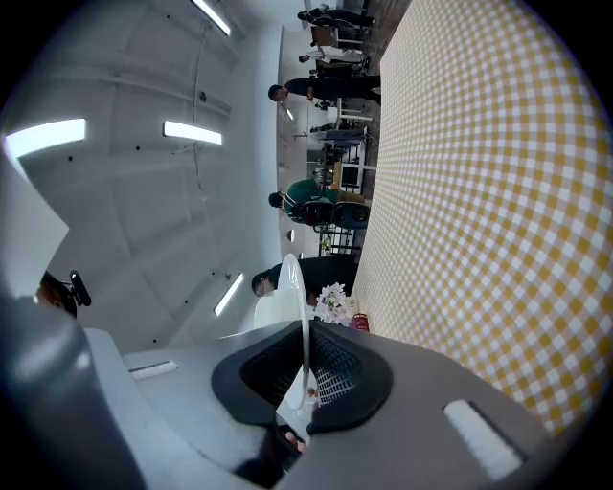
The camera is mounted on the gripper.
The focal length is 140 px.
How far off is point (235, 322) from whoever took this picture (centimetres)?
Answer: The distance from the camera to point (235, 322) is 365.6 centimetres.
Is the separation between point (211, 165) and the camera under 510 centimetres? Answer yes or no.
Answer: Yes.
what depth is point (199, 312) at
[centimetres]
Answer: The distance from the camera to point (199, 312) is 275.1 centimetres.
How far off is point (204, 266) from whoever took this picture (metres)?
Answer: Point (204, 266) lies at roughly 3.065 metres from the camera.
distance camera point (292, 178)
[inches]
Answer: Looking through the camera, point (292, 178) is about 260.0 inches away.
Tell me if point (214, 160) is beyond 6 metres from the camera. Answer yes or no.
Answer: No.
